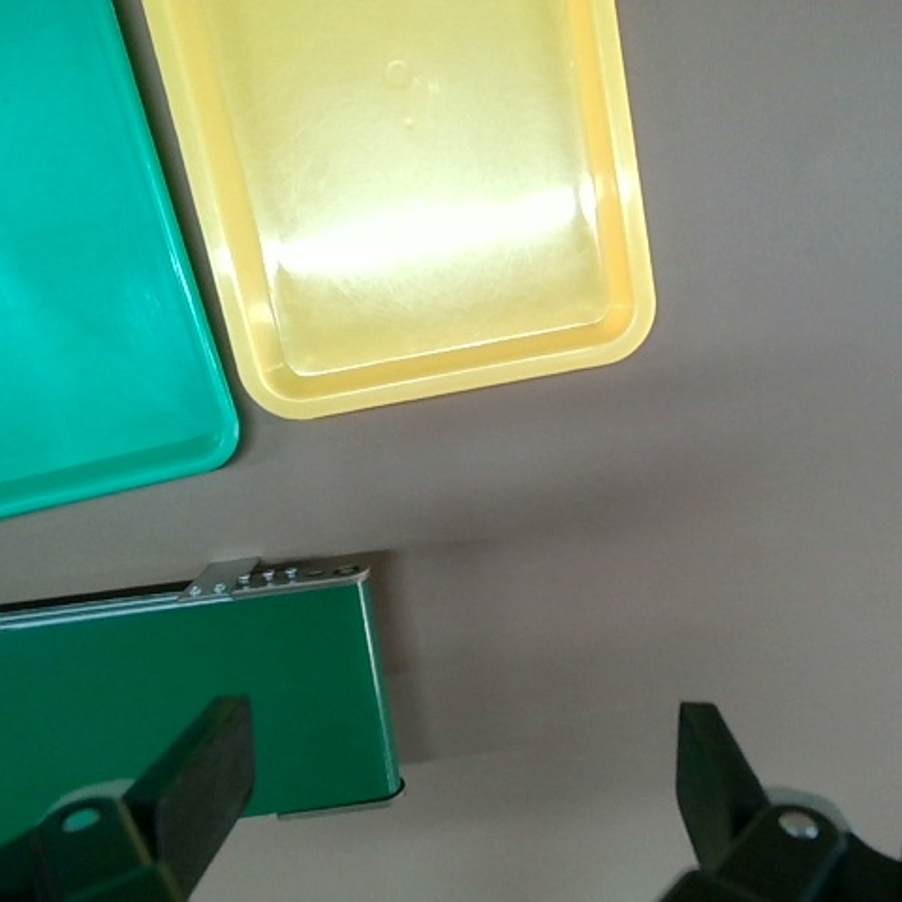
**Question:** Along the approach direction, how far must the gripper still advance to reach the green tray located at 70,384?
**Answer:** 32.0 centimeters

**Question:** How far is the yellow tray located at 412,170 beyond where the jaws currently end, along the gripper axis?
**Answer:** 32.0 centimeters

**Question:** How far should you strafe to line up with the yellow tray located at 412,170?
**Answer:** Left: 5.4 centimeters

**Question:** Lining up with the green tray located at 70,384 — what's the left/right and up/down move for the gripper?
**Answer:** Left: 27.9 centimeters, then up: 6.9 centimeters

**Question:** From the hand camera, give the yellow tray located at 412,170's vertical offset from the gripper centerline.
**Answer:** Up: 20.4 centimeters

